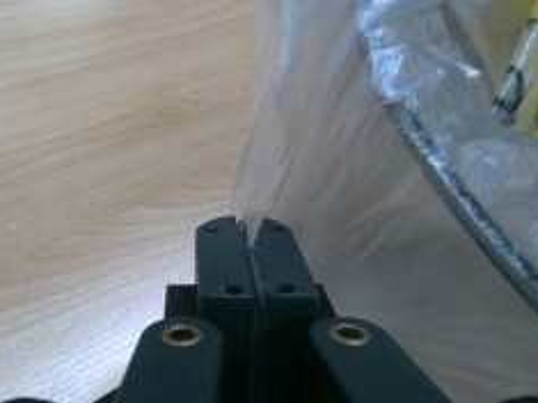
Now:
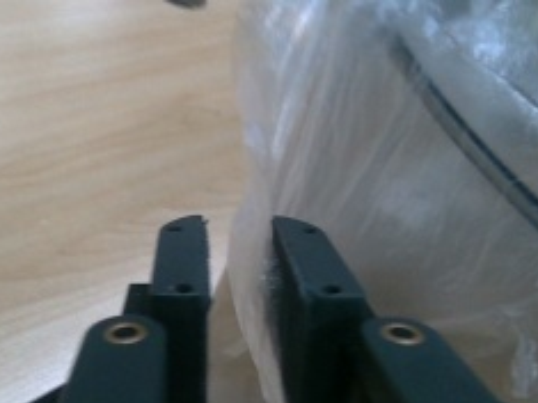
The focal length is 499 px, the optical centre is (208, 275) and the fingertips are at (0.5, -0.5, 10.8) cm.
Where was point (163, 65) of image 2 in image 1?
[140, 53]
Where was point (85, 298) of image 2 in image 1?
[57, 305]
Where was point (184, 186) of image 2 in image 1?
[161, 183]
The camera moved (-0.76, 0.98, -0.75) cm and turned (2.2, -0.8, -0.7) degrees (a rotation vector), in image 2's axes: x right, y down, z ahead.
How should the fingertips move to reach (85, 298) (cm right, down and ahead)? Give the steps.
In image 1: (57, 305)
Lens distortion: small
Without the rotation = (57, 305) rotated by (-2.2, 0.8, 0.7) degrees = (64, 322)
Parallax in y = 322 − 298 = 24 px
Pixels from centre = 322 − 275 = 47 px
Depth = (focal length × move down − pixels from centre × move ahead) / parallax = (499 × 0.98 − 47 × (-0.75)) / 24 = (489.02 − (-35.25)) / 24 = 524.27 / 24 = 21.8 cm
Right of the camera = (x − centre x) × depth / focal length = (85 − 208) × 21.8 / 499 = -5.4 cm
Down from the camera = (y − centre y) × depth / focal length = (298 − 275) × 21.8 / 499 = 1.0 cm
Offset = (right, down, depth) − fingertips = (-5.4, 1.0, 21.8) − (0.5, -0.5, 10.8) = (-5.9, 1.5, 11.0) cm
Is that point where the fingertips would close? no
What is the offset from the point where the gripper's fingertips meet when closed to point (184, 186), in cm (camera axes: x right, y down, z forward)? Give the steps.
In image 1: (161, 183)
Lens distortion: small
Without the rotation = (161, 183) rotated by (-2.2, 0.8, 0.7) degrees = (169, 202)
Parallax in y = 202 − 186 = 16 px
Pixels from centre = 202 − 275 = -73 px
Depth = (focal length × move down − pixels from centre × move ahead) / parallax = (499 × 0.98 − (-73) × (-0.75)) / 16 = (489.02 − 54.75) / 16 = 434.27 / 16 = 27.1 cm
Right of the camera = (x − centre x) × depth / focal length = (184 − 208) × 27.1 / 499 = -1.3 cm
Down from the camera = (y − centre y) × depth / focal length = (186 − 275) × 27.1 / 499 = -4.8 cm
Offset = (right, down, depth) − fingertips = (-1.3, -4.8, 27.1) − (0.5, -0.5, 10.8) = (-1.8, -4.3, 16.3) cm
Is that point where the fingertips would close? no
